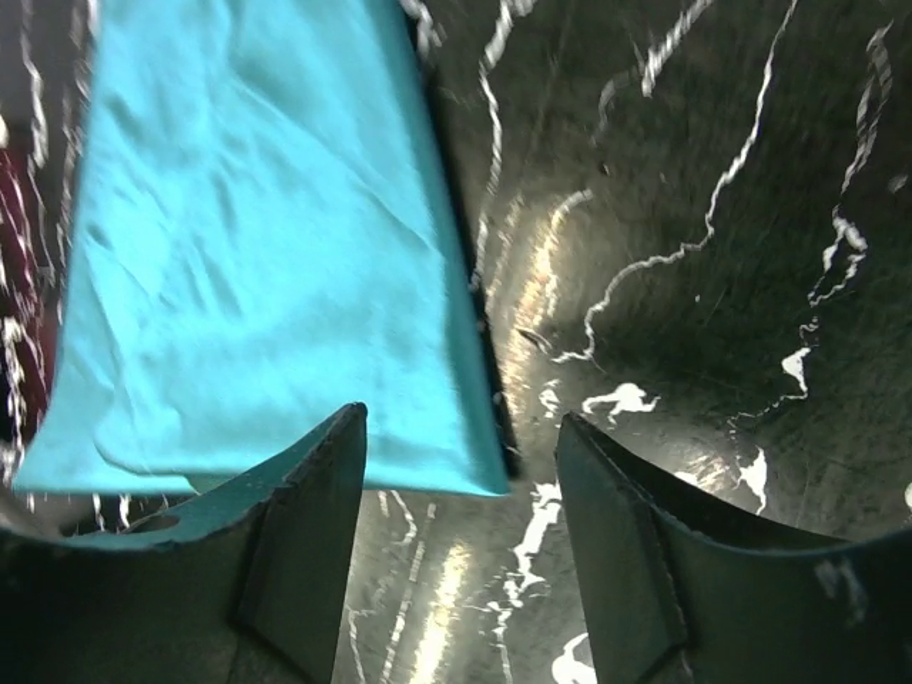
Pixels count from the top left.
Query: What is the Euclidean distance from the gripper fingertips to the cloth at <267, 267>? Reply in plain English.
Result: The distance separating the cloth at <267, 267> from the fingertips is 13.4 cm.
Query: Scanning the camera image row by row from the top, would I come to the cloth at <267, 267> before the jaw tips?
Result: Yes.
